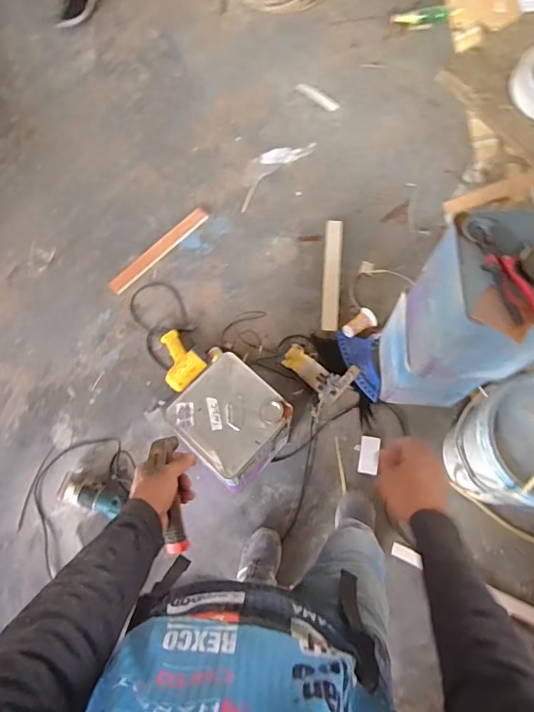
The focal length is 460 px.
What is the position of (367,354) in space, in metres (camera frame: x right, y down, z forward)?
(0.314, -0.004, 1.442)

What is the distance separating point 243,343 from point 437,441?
2.267ft

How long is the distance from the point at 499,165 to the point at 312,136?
0.746 metres

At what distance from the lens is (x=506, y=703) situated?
1.206ft

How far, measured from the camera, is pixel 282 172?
1.699m

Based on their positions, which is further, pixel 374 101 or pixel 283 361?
pixel 374 101

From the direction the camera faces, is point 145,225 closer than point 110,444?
No

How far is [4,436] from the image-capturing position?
1.438 m

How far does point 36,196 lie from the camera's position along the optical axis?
163.9 cm

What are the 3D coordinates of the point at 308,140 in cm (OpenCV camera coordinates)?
(15.3, -80.7, 173.3)

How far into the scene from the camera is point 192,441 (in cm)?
110.1

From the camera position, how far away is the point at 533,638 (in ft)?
3.836

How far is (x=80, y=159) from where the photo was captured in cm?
164.3

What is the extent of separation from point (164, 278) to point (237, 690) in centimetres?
136.3

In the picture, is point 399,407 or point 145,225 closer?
point 399,407

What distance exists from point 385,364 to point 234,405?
528mm

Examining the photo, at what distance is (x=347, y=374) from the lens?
1417 millimetres

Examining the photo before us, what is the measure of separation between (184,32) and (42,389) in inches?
59.05

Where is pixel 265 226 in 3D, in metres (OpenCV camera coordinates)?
(-0.004, -0.460, 1.649)

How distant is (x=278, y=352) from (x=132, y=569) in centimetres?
100.4

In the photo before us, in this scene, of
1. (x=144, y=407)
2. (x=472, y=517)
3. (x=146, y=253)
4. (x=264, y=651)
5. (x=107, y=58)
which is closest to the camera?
(x=264, y=651)

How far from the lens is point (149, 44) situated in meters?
1.825

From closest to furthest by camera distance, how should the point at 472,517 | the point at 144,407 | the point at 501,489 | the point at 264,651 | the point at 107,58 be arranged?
the point at 264,651 < the point at 501,489 < the point at 472,517 < the point at 144,407 < the point at 107,58
